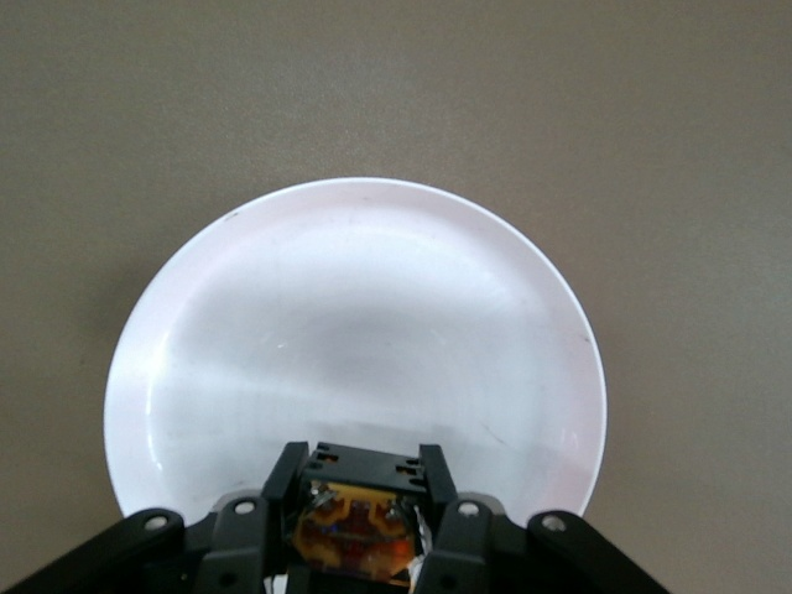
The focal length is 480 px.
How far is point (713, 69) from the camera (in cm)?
19.1
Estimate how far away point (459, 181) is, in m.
0.19
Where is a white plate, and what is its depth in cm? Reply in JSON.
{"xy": [375, 314], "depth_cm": 18.9}
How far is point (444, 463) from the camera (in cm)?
14.1
